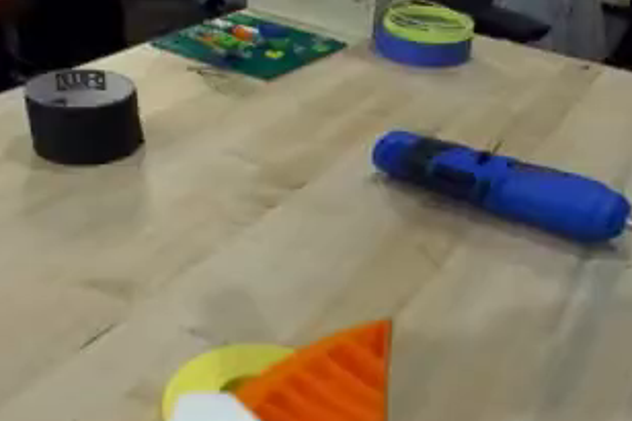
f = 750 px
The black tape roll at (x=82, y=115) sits 563 mm from the camera.
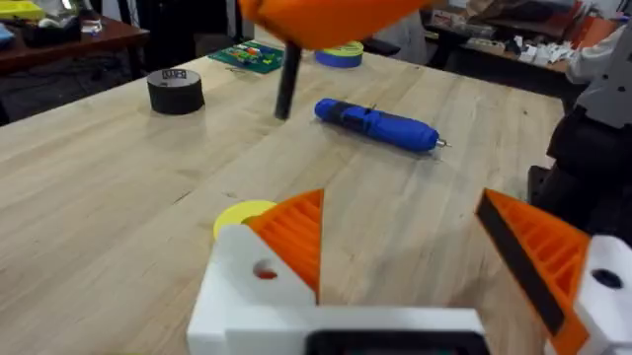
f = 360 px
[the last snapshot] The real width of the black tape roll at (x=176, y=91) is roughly 82 mm.
